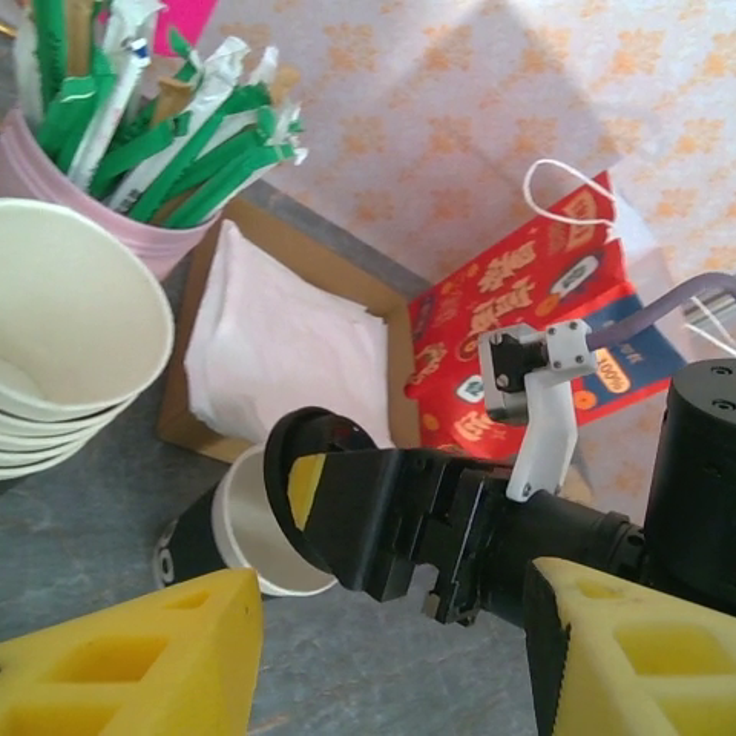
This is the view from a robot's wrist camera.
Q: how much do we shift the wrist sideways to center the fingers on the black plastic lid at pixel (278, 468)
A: Left: 57 millimeters.
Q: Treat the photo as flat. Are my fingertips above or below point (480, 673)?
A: Above.
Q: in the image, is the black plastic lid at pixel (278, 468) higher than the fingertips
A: Yes.
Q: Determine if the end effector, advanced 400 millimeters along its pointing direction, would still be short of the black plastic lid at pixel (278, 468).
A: No.
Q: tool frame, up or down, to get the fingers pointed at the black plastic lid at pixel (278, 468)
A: Down.
